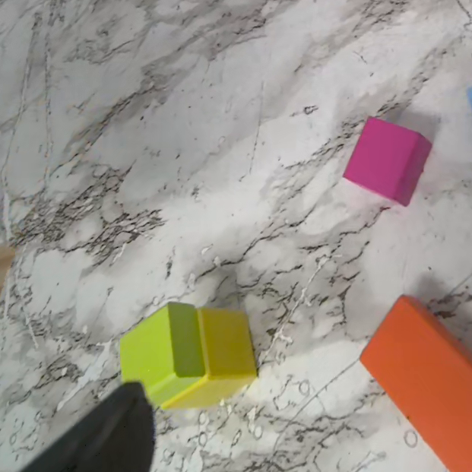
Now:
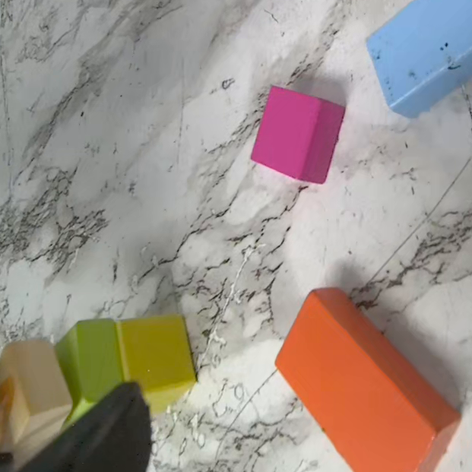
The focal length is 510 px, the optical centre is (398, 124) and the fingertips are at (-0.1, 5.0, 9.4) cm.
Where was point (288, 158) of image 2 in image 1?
[382, 180]
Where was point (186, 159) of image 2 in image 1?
[260, 172]
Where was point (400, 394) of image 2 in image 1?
out of view
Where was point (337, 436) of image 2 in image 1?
[419, 426]
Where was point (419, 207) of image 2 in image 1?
out of view
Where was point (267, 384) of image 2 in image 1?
[335, 381]
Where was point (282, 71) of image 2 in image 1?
[368, 105]
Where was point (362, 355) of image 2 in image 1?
[449, 355]
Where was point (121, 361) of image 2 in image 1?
[203, 345]
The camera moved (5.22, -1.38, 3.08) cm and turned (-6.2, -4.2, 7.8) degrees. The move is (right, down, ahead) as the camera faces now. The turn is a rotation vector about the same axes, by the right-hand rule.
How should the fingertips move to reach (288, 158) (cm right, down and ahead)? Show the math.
Same point in image 1: (382, 180)
Lens distortion: small
Corrected for the turn = (382, 180) rotated by (6.2, 4.2, -7.8) degrees = (423, 124)
Disparity in x = 423 - 288 = 135 px
Pixels from centre = 423 - 398 = 25 px
Depth = (focal length * move right - pixels from centre * move ahead) / disparity = (510 * 5.22 - 25 * 3.08) / 135 = (2662.2 - 77) / 135 = 2585.2 / 135 = 19.1 cm
Right of the camera = (x - centre x) * depth / focal length = (288 - 398) * 19.1 / 510 = -4.1 cm
Down from the camera = (y - centre y) * depth / focal length = (158 - 124) * 19.1 / 510 = 1.3 cm
Offset = (right, down, depth) - fingertips = (-4.1, 1.3, 19.1) - (-0.1, 5.0, 9.4) = (-4.0, -3.7, 9.7) cm
Would the fingertips close on that exact spot? no
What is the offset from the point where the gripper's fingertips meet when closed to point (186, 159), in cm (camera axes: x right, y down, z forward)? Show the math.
Same point in image 1: (260, 172)
Lens distortion: small
Corrected for the turn = (260, 172) rotated by (6.2, 4.2, -7.8) degrees = (304, 132)
Disparity in x = 304 - 186 = 118 px
Pixels from centre = 304 - 398 = -94 px
Depth = (focal length * move right - pixels from centre * move ahead) / disparity = (510 * 5.22 - (-94) * 3.08) / 118 = (2662.2 - (-289.52)) / 118 = 2951.72 / 118 = 25.0 cm
Right of the camera = (x - centre x) * depth / focal length = (186 - 398) * 25.0 / 510 = -10.4 cm
Down from the camera = (y - centre y) * depth / focal length = (159 - 124) * 25.0 / 510 = 1.7 cm
Offset = (right, down, depth) - fingertips = (-10.4, 1.7, 25.0) - (-0.1, 5.0, 9.4) = (-10.3, -3.3, 15.6) cm
Would the fingertips close on that exact spot? no
